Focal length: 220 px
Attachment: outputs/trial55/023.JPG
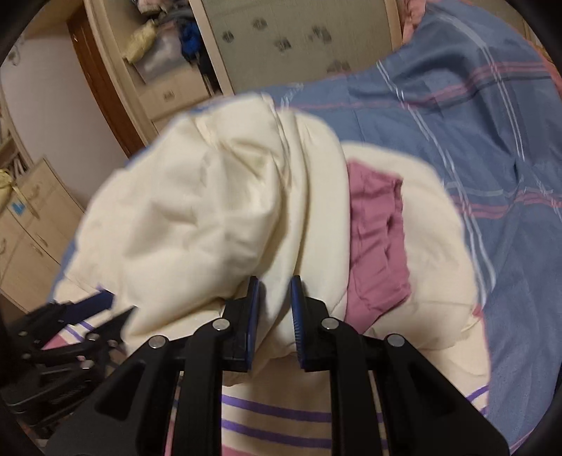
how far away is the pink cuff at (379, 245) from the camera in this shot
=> 0.125 metres
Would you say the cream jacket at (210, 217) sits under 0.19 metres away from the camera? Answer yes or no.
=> Yes
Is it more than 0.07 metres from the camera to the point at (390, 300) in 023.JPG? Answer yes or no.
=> Yes
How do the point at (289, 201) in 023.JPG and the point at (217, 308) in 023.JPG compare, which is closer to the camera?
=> The point at (217, 308) in 023.JPG
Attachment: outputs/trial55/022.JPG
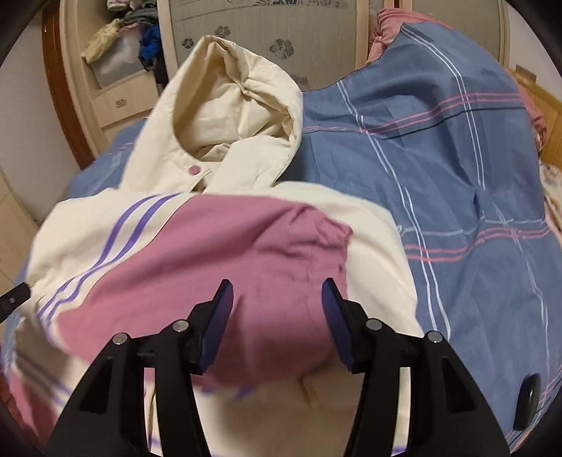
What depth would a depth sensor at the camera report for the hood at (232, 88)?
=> 0.296 metres
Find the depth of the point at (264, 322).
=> 0.115 metres
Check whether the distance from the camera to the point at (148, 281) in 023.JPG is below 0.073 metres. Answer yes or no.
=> No
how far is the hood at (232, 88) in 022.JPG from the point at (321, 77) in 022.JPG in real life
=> 0.637 metres
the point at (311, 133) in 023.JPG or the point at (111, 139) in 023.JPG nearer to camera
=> The point at (311, 133) in 023.JPG
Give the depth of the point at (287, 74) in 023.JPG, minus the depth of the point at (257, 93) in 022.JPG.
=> 0.463 metres
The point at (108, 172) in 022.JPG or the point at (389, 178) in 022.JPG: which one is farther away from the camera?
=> The point at (108, 172) in 022.JPG
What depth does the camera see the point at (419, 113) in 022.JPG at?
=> 0.358 metres
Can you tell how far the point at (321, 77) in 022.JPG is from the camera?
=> 0.724 metres
